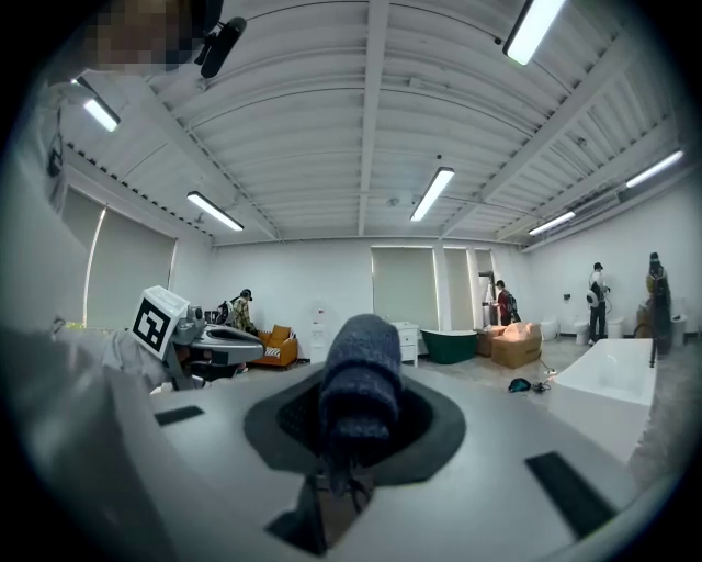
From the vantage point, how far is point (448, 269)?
11.924ft

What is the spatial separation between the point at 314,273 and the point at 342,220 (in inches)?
49.39

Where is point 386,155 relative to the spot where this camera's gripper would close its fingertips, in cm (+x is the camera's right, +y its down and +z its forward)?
(34.8, -148.8, 151.3)

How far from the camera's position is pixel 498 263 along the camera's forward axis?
11.662 feet

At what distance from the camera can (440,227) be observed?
3429 millimetres

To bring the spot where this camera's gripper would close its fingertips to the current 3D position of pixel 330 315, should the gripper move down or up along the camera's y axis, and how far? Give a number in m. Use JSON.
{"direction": "down", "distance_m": 0.662}

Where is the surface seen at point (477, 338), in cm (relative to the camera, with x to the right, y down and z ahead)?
(251.3, 120.9, 289.9)

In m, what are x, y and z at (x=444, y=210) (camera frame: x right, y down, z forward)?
(1.631, -1.307, 2.734)

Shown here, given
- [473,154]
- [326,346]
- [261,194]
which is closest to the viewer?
[473,154]

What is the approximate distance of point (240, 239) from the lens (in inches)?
132.25

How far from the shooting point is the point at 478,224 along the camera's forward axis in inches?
123.83

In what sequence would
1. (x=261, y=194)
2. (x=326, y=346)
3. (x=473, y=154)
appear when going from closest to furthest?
(x=473, y=154), (x=261, y=194), (x=326, y=346)

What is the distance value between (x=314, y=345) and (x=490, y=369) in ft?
10.29

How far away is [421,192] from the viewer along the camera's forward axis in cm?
228.2

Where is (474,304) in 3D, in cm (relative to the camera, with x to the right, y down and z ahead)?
(284.1, 58.2, 350.2)

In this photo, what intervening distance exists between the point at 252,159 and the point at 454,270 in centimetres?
431.9

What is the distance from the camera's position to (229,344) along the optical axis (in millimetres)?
182

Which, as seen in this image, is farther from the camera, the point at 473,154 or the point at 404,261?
the point at 404,261

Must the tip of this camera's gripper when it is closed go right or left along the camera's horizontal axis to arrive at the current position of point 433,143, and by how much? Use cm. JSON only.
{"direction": "right", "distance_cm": 84.0}

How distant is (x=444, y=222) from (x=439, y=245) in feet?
2.10

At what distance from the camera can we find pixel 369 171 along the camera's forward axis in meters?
1.71

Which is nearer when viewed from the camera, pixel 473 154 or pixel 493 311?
pixel 473 154

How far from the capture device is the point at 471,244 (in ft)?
12.15

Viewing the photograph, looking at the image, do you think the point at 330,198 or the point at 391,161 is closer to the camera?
the point at 391,161

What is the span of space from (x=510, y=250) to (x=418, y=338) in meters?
3.63

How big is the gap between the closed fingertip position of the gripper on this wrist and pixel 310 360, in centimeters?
323.3

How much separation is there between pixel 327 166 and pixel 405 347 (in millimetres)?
3055
